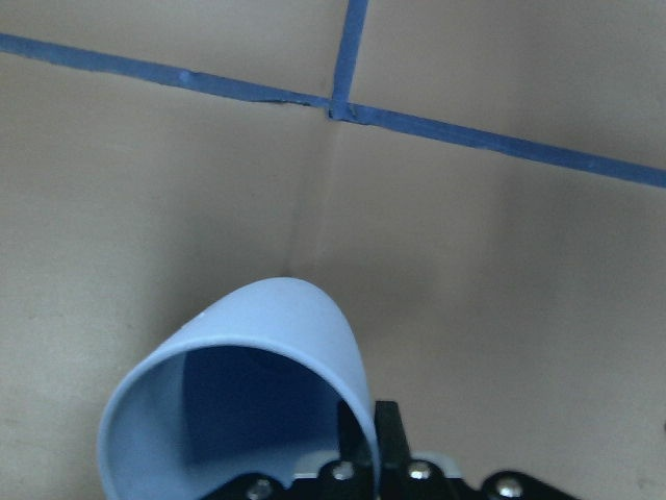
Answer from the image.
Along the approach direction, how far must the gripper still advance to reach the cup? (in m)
0.050 m.

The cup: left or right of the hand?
Left.

